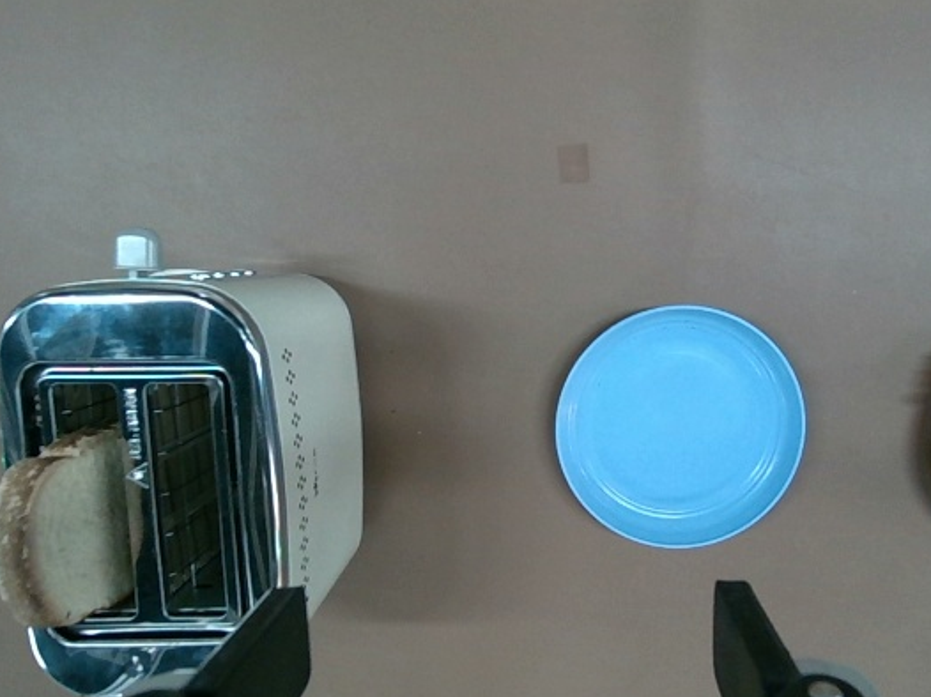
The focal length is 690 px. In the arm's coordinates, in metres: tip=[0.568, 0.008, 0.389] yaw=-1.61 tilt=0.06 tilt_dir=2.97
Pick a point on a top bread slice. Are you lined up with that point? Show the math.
Top bread slice: pixel (64, 508)
Going straight down, the gripper lands at: (551, 345)
Gap right in the image ≈ -0.256 m
Gap up in the image ≈ -0.050 m
Image right, in the arm's axes = (cos(yaw), sin(yaw)) = (cos(-1.61), sin(-1.61)) = (-0.039, -0.999)
Image up, in the arm's axes = (-sin(yaw), cos(yaw)) = (0.999, -0.039)
Move = gap right × image right + gap up × image up = -0.256 × (-0.039, -0.999) + (-0.050) × (0.999, -0.039) = (-0.040, 0.258) m
New position = tip + move = (0.568, 0.008) + (-0.040, 0.258) = (0.528, 0.266) m
Distance to move = √((-0.040)² + 0.258²) = 0.261 m
Lined up (within 0.02 m)? 0.261 ≥ 0.02, so no
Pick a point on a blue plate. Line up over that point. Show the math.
Blue plate: pixel (682, 407)
Going straight down, the gripper lands at: (551, 345)
Gap right in the image ≈ 0.105 m
Gap up in the image ≈ -0.052 m
Image right, in the arm's axes = (cos(yaw), sin(yaw)) = (cos(-1.61), sin(-1.61)) = (-0.039, -0.999)
Image up, in the arm's axes = (-sin(yaw), cos(yaw)) = (0.999, -0.039)
Move = gap right × image right + gap up × image up = 0.105 × (-0.039, -0.999) + (-0.052) × (0.999, -0.039) = (-0.056, -0.103) m
New position = tip + move = (0.568, 0.008) + (-0.056, -0.103) = (0.512, -0.095) m
Distance to move = √((-0.056)² + (-0.103)²) = 0.117 m
Lined up before moving (within 0.02 m)? 0.117 ≥ 0.02, so no
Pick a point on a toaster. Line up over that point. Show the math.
Toaster: pixel (222, 372)
Going straight down, the gripper lands at: (551, 345)
Gap right in the image ≈ -0.177 m
Gap up in the image ≈ 0.017 m (measured parallel to the ground, though from here the point appears below the landing spot)
Image right, in the arm's axes = (cos(yaw), sin(yaw)) = (cos(-1.61), sin(-1.61)) = (-0.039, -0.999)
Image up, in the arm's axes = (-sin(yaw), cos(yaw)) = (0.999, -0.039)
Move = gap right × image right + gap up × image up = -0.177 × (-0.039, -0.999) + 0.017 × (0.999, -0.039) = (0.024, 0.176) m
New position = tip + move = (0.568, 0.008) + (0.024, 0.176) = (0.592, 0.184) m
Distance to move = √(0.024² + 0.176²) = 0.178 m
Lined up before moving (within 0.02 m)? 0.178 ≥ 0.02, so no
